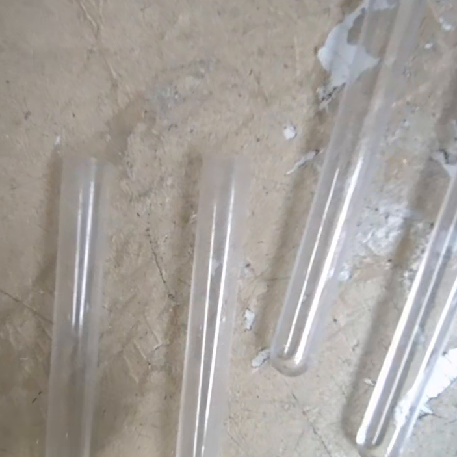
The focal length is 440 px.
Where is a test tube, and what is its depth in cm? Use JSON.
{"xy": [381, 59], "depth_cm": 13.5}
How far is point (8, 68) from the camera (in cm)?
14.1
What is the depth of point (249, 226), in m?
0.14
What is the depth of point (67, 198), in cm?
14.4
